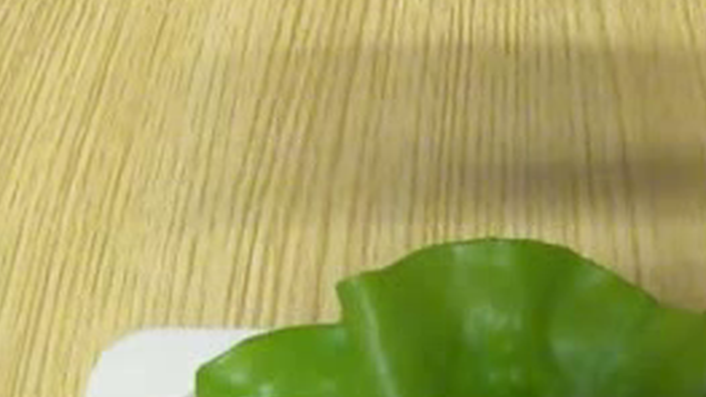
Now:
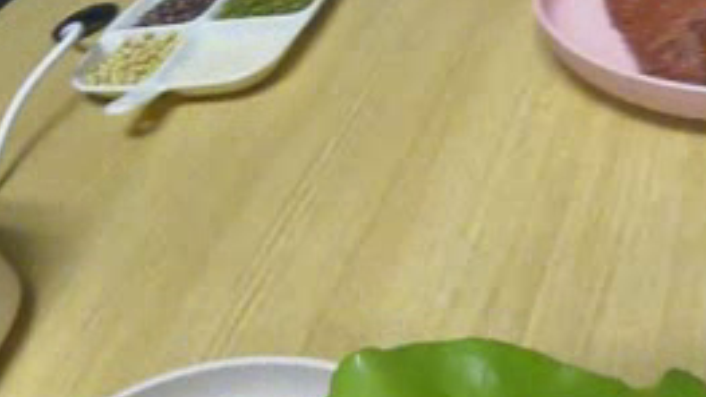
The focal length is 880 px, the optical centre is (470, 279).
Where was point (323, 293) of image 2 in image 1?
out of view
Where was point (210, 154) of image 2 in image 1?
out of view
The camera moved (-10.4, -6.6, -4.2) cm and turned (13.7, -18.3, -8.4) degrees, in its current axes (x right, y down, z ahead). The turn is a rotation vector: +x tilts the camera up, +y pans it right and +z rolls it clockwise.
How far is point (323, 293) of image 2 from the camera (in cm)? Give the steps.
Same point in image 1: out of view, so can't triangulate
Estimated depth ≈ 36.1 cm
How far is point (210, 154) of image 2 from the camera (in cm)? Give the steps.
Same point in image 1: out of view, so can't triangulate
Estimated depth ≈ 44.8 cm
